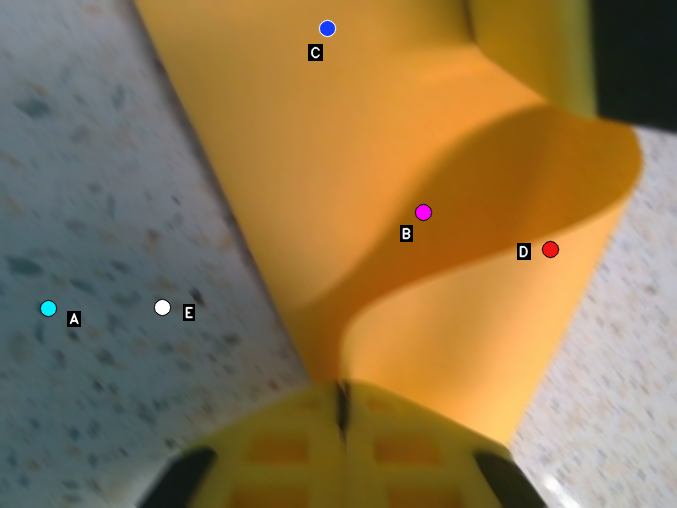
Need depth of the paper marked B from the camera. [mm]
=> 100
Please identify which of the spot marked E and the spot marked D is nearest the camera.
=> spot marked E
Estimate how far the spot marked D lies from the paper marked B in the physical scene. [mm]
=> 41
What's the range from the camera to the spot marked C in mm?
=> 80
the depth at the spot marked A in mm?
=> 73
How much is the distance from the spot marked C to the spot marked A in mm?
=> 74
